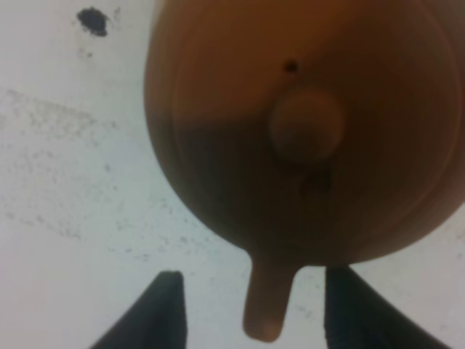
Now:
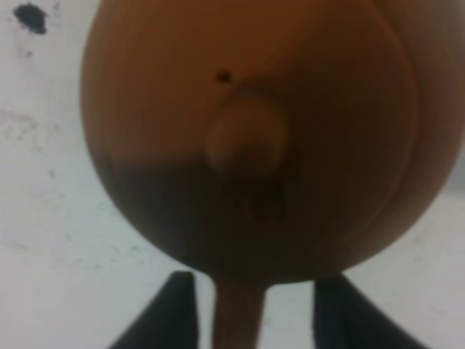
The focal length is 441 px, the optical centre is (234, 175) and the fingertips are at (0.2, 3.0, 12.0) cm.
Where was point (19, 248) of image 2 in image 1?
[73, 236]
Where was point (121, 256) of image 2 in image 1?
[170, 246]
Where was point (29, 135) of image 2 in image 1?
[87, 131]
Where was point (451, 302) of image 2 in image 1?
out of view
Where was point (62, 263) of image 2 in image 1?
[113, 252]
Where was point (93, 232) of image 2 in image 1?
[144, 223]
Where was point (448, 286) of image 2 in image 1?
out of view
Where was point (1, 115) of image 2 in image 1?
[61, 112]
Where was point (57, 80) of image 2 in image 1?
[116, 80]
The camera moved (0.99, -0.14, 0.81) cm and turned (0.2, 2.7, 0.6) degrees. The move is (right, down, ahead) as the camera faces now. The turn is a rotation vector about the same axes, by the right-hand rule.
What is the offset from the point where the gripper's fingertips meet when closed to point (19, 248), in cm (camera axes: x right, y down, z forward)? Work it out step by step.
Same point in image 1: (73, 236)
Lens distortion: small
Without the rotation = (73, 236) rotated by (-0.2, -2.7, -0.6) degrees = (50, 241)
Parallax in x = 50 - 19 = 31 px
Pixels from centre = 50 - 234 = -184 px
Depth = (focal length × move right - pixels from centre × move ahead) / parallax = (441 × 0.99 - (-184) × 0.81) / 31 = (436.59 - (-149.04)) / 31 = 585.63 / 31 = 18.9 cm
Right of the camera = (x - centre x) × depth / focal length = (19 - 234) × 18.9 / 441 = -9.2 cm
Down from the camera = (y - centre y) × depth / focal length = (248 - 175) × 18.9 / 441 = 3.1 cm
Offset = (right, down, depth) - fingertips = (-9.2, 3.1, 18.9) - (0.2, 3.0, 12.0) = (-9.4, 0.1, 6.9) cm
Between the fingers? no
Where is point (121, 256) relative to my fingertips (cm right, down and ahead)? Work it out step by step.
Same point in image 1: (170, 246)
Lens distortion: small
Without the rotation = (170, 246) rotated by (-0.2, -2.7, -0.6) degrees = (149, 249)
Parallax in x = 149 - 121 = 28 px
Pixels from centre = 149 - 234 = -85 px
Depth = (focal length × move right - pixels from centre × move ahead) / parallax = (441 × 0.99 - (-85) × 0.81) / 28 = (436.59 - (-68.85)) / 28 = 505.44 / 28 = 18.1 cm
Right of the camera = (x - centre x) × depth / focal length = (121 - 234) × 18.1 / 441 = -4.6 cm
Down from the camera = (y - centre y) × depth / focal length = (256 - 175) × 18.1 / 441 = 3.3 cm
Offset = (right, down, depth) - fingertips = (-4.6, 3.3, 18.1) - (0.2, 3.0, 12.0) = (-4.8, 0.3, 6.1) cm
Between the fingers? no
